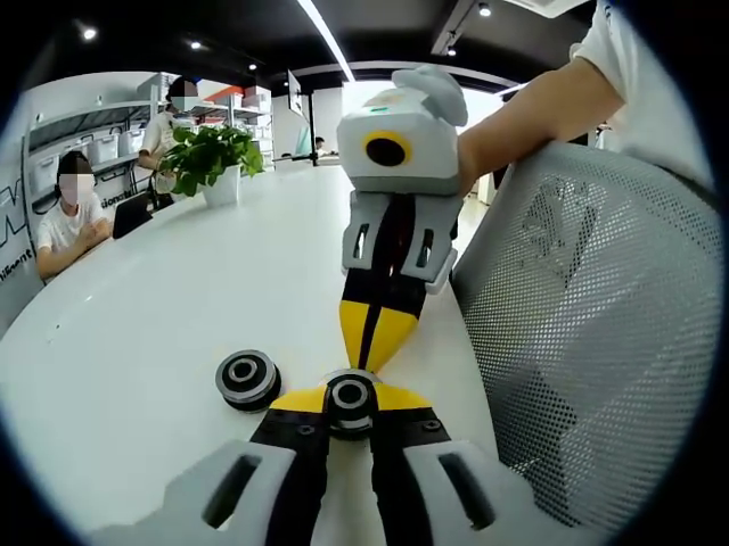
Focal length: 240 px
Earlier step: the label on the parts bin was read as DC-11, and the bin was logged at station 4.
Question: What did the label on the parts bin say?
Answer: DC-11

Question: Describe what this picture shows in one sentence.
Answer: Two grippers with yellow fingertips meet at a small black and silver round part on a white table, with a similar part beside it, a grey mesh container on the right, and a potted plant and people in the background.

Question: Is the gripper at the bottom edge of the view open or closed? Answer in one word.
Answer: Closed

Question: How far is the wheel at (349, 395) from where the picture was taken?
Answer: about 4.7 inches

